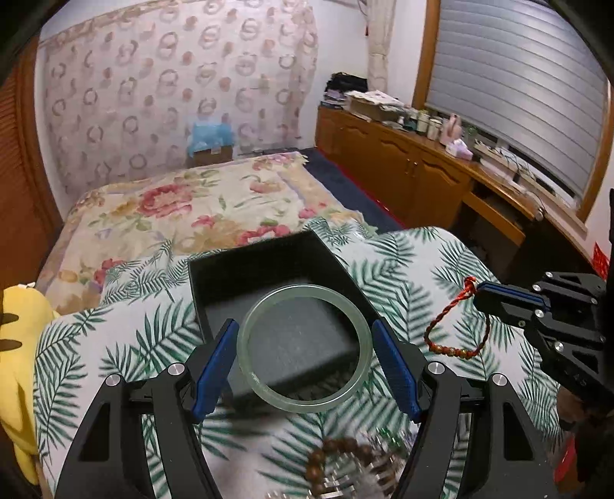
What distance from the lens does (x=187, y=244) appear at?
2.197ft

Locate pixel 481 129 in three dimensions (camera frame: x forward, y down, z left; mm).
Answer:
(1094, -902, -1200)

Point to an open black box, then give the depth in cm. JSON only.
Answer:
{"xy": [269, 265], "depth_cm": 23.4}

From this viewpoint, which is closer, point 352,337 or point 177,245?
point 352,337

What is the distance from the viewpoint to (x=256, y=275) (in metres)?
0.234

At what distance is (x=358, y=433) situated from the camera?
153 mm

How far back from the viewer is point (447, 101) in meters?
1.219

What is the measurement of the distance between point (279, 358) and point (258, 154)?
202.0cm

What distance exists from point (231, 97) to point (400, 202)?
1.517 metres

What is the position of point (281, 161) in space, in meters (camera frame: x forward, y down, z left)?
(1.218, -0.550, 0.139)

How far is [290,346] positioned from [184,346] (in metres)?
0.101

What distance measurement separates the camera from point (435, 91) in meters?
1.264

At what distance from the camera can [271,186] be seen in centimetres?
101.1

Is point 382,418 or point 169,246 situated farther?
point 169,246

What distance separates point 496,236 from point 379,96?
4.252ft

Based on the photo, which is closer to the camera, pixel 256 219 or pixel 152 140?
pixel 256 219

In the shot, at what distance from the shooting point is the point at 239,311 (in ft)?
0.738

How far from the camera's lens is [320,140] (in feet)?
6.562

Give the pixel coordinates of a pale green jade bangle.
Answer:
(250, 361)

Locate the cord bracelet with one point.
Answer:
[441,319]
